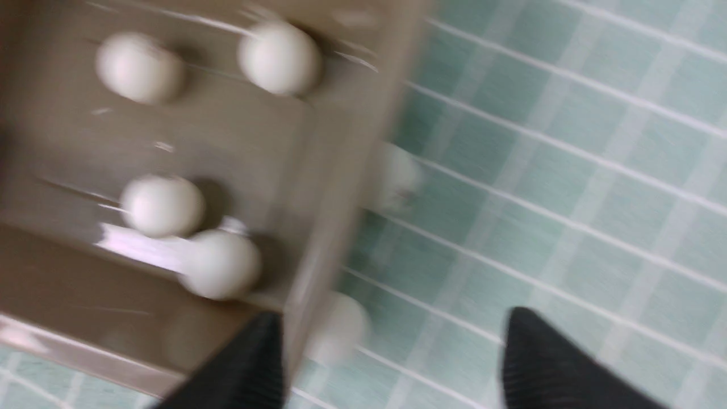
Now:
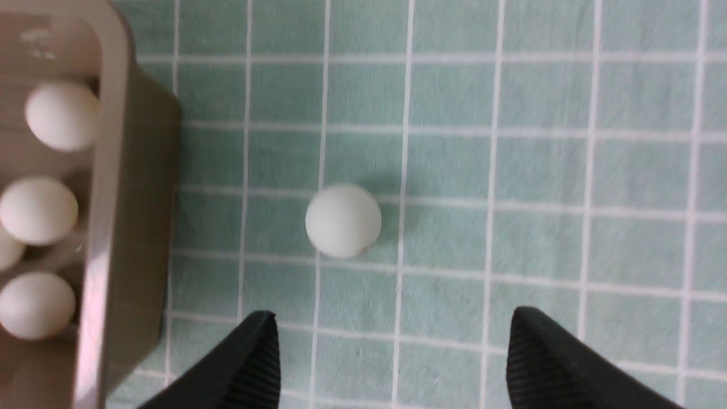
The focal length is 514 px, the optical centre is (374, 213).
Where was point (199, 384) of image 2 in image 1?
on the gripper
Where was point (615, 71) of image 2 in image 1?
out of view
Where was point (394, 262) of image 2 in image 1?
hidden
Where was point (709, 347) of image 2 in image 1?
out of view
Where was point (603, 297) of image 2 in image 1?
out of view
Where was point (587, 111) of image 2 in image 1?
out of view
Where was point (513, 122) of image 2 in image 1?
out of view
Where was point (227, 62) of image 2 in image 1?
[512, 135]
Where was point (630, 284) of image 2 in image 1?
out of view
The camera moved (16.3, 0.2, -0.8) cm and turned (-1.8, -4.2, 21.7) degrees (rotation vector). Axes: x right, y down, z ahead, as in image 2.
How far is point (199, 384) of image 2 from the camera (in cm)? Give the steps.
Same point in image 1: it moves with the camera, so can't triangulate
Estimated depth ≈ 8.4 cm
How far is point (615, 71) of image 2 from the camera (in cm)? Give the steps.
Same point in image 1: out of view, so can't triangulate
Estimated depth ≈ 25.5 cm
